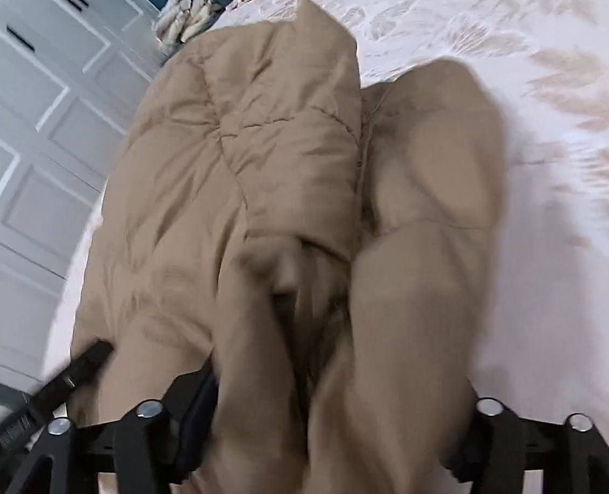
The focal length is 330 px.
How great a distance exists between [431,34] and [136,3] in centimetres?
202.4

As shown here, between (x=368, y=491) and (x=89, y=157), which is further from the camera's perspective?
(x=89, y=157)

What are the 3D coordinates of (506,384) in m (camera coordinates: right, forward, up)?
(0.089, 0.118, -0.061)

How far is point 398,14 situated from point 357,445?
442 millimetres

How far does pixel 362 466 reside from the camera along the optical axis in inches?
3.04

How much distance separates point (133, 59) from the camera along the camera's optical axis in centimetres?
139.7

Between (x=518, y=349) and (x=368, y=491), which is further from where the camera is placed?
(x=518, y=349)

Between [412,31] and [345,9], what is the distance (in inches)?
7.94

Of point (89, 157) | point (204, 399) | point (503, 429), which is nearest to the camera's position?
point (503, 429)

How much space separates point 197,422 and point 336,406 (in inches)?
1.54

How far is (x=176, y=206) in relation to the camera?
0.14m

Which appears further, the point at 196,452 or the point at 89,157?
the point at 89,157

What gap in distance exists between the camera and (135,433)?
0.06 metres

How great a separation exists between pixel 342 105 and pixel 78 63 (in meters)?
1.67

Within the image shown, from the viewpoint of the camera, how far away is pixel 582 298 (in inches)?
4.43

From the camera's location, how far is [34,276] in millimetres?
917

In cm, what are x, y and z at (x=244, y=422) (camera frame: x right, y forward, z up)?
(-1.7, 8.3, -4.9)

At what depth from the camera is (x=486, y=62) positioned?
0.695ft

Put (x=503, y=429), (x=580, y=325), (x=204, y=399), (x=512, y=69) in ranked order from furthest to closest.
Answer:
(x=512, y=69) > (x=580, y=325) > (x=204, y=399) > (x=503, y=429)

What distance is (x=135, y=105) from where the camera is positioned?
1.40 metres

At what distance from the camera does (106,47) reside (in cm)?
124.9

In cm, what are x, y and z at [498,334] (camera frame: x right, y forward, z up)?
(9.0, 13.2, -4.0)

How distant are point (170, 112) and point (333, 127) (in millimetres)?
107
